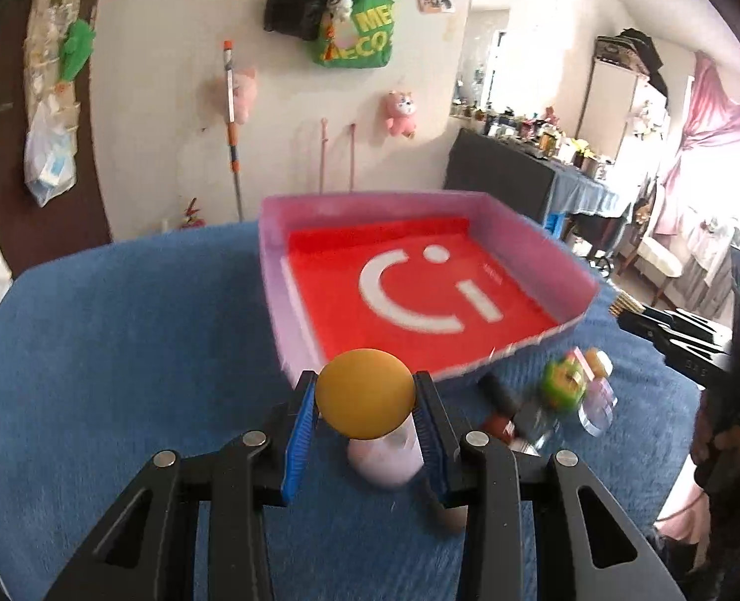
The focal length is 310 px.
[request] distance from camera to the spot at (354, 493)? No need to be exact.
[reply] about 16cm
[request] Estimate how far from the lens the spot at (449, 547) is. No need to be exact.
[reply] about 13cm
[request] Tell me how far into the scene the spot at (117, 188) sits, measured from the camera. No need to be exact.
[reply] about 96cm
